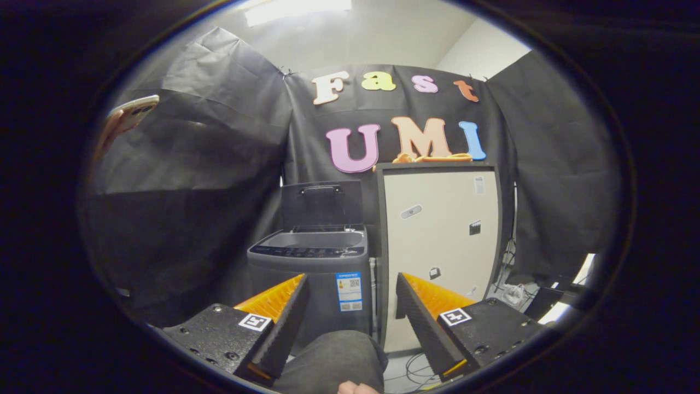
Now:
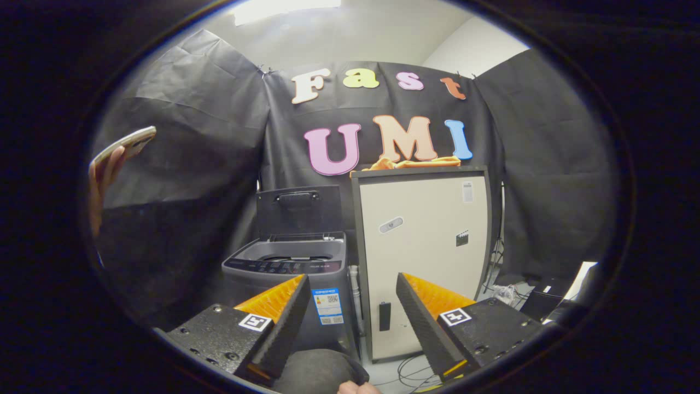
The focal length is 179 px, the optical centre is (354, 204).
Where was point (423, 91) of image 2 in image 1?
[437, 94]
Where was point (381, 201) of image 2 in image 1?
[402, 190]
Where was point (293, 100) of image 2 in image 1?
[314, 101]
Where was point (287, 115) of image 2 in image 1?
[309, 115]
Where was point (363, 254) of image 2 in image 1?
[385, 239]
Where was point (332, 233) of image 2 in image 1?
[353, 225]
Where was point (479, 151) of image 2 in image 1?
[492, 152]
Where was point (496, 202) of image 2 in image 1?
[508, 199]
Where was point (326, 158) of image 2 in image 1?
[347, 157]
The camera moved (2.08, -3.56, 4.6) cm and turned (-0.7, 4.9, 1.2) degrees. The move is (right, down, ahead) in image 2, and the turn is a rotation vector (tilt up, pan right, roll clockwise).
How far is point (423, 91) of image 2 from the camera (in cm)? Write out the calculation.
Same point in image 1: (437, 94)
Lens distortion: too large to triangulate
Depth ~ 86.6 cm
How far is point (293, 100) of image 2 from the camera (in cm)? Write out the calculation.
Same point in image 1: (314, 101)
Lens distortion: too large to triangulate
Depth ~ 83.7 cm
